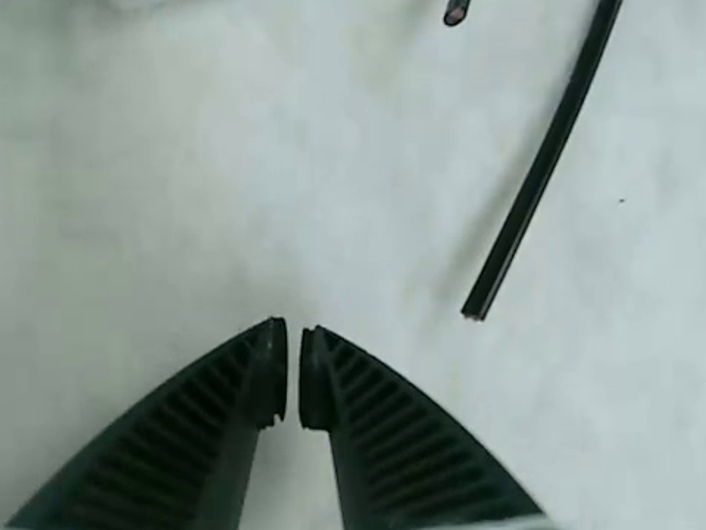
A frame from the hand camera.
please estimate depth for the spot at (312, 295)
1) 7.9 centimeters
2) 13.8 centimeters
2
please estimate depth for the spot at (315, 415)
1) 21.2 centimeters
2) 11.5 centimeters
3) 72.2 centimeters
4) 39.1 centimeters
2
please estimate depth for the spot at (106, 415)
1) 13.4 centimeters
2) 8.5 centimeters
1
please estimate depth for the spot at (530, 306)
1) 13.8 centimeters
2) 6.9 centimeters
1
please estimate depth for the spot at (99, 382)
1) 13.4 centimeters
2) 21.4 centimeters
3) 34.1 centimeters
1
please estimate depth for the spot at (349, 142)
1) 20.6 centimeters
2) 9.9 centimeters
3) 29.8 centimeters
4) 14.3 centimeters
4
